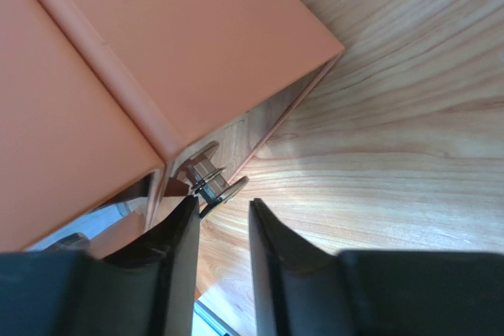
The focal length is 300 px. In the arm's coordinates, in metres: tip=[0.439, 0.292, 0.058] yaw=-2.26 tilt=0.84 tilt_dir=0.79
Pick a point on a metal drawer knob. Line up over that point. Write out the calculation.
Metal drawer knob: at (217, 185)
Going straight down, the gripper lands at: (278, 163)
Offset right in the image ≈ 0.000 m
Offset up in the image ≈ 0.018 m (measured in the arm's xy plane; from this camera angle, the point appears below the landing spot)
Image right, in the arm's axes = (cos(yaw), sin(yaw)) = (cos(-2.26), sin(-2.26)) = (-0.636, -0.772)
Image up, in the arm's axes = (-sin(yaw), cos(yaw)) = (0.772, -0.636)
Move = offset right · image right + offset up · image up = 0.000 · (-0.636, -0.772) + 0.018 · (0.772, -0.636) = (0.014, -0.011) m
New position = tip + move = (0.439, 0.292) + (0.014, -0.011) = (0.453, 0.281) m
Distance to move = √(0.014² + (-0.011)²) = 0.018 m
Lined up before the move (within 0.02 m)? 0.018 < 0.02, so yes
